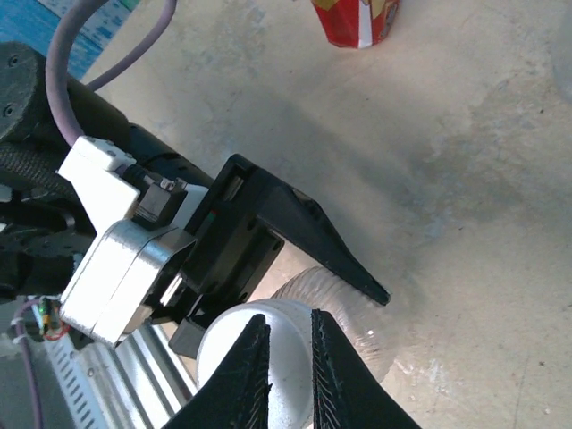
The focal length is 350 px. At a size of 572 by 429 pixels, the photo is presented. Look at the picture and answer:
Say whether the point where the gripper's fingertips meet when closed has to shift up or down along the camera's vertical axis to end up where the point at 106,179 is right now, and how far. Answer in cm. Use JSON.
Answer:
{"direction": "up", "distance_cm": 4.4}

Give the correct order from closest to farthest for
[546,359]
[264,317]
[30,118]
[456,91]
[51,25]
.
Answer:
[264,317] < [30,118] < [546,359] < [456,91] < [51,25]

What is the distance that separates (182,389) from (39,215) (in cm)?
22.0

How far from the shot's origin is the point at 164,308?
188mm

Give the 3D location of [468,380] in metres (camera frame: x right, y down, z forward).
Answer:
(0.131, 0.120, 0.248)

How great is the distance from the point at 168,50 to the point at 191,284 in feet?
1.334

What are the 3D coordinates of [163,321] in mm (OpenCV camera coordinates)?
(-67, 60, 191)

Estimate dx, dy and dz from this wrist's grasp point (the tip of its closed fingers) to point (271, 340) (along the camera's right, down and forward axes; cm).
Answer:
(-0.6, 0.5, 0.6)

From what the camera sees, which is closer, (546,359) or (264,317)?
(264,317)

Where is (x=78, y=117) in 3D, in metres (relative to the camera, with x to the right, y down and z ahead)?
(-0.100, -0.046, 0.167)

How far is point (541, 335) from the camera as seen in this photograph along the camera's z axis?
9.34 inches

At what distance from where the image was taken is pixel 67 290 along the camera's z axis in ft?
0.392

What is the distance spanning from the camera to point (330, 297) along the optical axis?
162 millimetres

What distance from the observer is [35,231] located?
0.733 ft

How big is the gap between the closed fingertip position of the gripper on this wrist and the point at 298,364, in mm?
11

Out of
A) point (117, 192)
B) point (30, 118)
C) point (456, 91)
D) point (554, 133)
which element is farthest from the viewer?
point (456, 91)

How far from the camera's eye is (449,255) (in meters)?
0.272

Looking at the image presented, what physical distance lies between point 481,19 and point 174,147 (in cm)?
34.1

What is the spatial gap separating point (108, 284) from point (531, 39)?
0.351 metres

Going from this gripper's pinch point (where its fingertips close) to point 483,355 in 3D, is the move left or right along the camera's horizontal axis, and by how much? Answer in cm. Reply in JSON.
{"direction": "right", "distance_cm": 13.9}

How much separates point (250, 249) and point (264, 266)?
2.1 cm

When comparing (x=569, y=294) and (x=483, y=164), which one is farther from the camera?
(x=483, y=164)

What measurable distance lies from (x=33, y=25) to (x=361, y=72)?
0.497m

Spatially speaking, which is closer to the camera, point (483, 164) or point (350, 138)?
point (483, 164)

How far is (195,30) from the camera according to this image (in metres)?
0.457

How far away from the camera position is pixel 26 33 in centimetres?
51.2

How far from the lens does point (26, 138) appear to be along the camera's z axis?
0.153 meters
